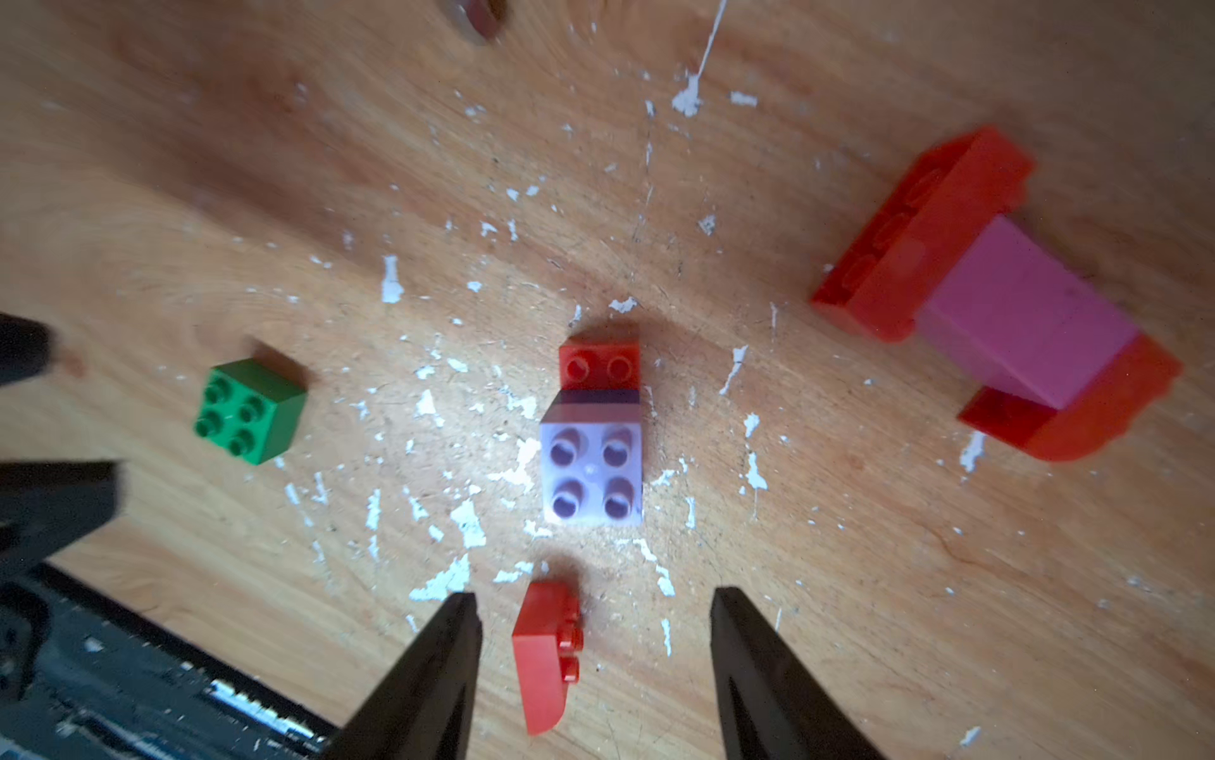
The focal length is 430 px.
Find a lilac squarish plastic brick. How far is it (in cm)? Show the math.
Position in the image: (1014, 318)
Edge pixels: (953, 268), (1091, 380)
Span in pixels = sqrt((1091 - 953)^2 + (380 - 268)^2) = 178 px
Actual span ≈ 5.7 cm
Distance from the camera = focal length * actual span / span in pixels = 430 * 5.7 / 178 = 13.8 cm
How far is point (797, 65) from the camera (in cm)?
15.7
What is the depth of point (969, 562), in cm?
18.6
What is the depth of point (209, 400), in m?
0.181
